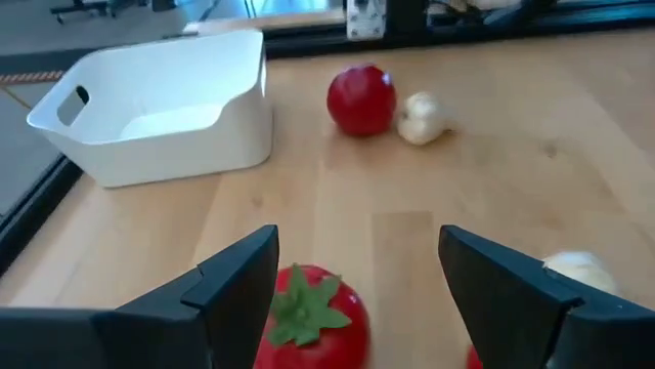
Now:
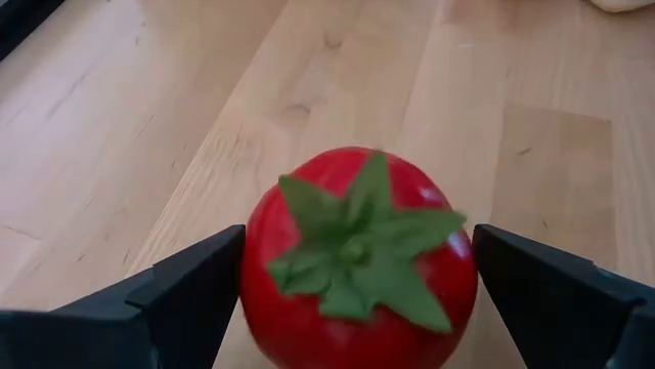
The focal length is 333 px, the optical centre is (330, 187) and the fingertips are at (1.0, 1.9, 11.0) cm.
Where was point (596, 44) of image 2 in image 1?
[417, 168]
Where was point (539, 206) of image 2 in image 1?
[402, 269]
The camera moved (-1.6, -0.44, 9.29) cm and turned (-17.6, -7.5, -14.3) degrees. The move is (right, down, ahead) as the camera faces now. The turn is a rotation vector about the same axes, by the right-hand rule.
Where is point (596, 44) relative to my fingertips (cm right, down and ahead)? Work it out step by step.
Same point in image 1: (417, 168)
Lens distortion: small
With the camera's turn undone = (417, 168) rotated by (17.6, 7.5, 14.3) degrees = (488, 89)
Shift in x = 488 - 596 = -108 px
Pixels from centre = 488 - 330 = 158 px
Depth = (focal length × move right - pixels from centre × move ahead) / shift = (333 × (-1.6) - 158 × 9.29) / (-108) = (-532.8 - 1467.82) / (-108) = -2000.62 / (-108) = 18.5 cm
Right of the camera ≈ 15.0 cm
Down from the camera ≈ -8.1 cm
From the fingertips = (right, down, depth) - fingertips = (15.0, -8.1, 18.5) - (1.0, 1.9, 11.0) = (14.0, -10.0, 7.5) cm
Between the fingers? no
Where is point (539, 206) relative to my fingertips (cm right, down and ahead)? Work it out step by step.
Same point in image 1: (402, 269)
Lens distortion: small
With the camera's turn undone = (402, 269) rotated by (17.6, 7.5, 14.3) degrees = (436, 188)
Shift in x = 436 - 539 = -103 px
Pixels from centre = 436 - 330 = 106 px
Depth = (focal length × move right - pixels from centre × move ahead) / shift = (333 × (-1.6) - 106 × 9.29) / (-103) = (-532.8 - 984.74) / (-103) = -1517.54 / (-103) = 14.7 cm
Right of the camera = (x - centre x) × depth / focal length = (539 - 330) × 14.7 / 333 = 9.2 cm
Down from the camera = (y - centre y) × depth / focal length = (206 - 187) × 14.7 / 333 = 0.8 cm
From the fingertips = (right, down, depth) - fingertips = (9.2, 0.8, 14.7) - (1.0, 1.9, 11.0) = (8.2, -1.1, 3.7) cm
Between the fingers? no
